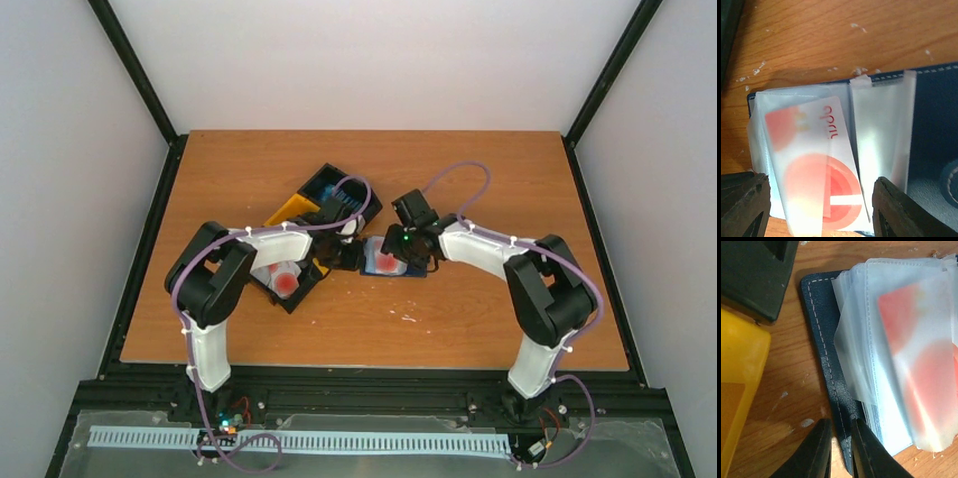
Compared with the fingertips, the white card @ [816, 163] sits off to the side by 5 millimetres left.
From the viewpoint of this photo, the white card @ [816, 163] is 121 millimetres away.
